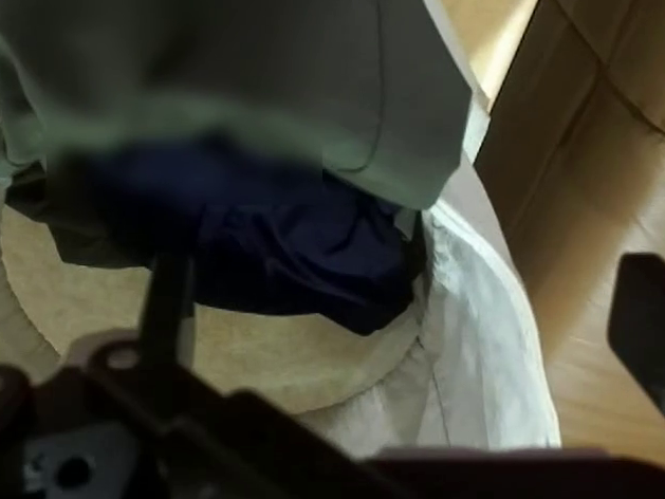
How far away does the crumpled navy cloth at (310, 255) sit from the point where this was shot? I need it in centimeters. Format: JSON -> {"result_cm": 59.6}
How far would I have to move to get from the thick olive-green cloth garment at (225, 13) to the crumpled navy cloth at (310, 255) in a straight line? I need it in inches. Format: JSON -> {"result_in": 14.9}
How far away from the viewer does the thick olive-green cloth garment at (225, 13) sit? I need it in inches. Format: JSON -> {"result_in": 8.9}
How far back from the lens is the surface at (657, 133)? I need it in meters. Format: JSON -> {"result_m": 0.756}
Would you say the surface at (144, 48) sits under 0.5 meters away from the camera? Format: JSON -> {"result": true}
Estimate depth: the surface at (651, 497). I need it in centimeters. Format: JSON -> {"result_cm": 9.5}
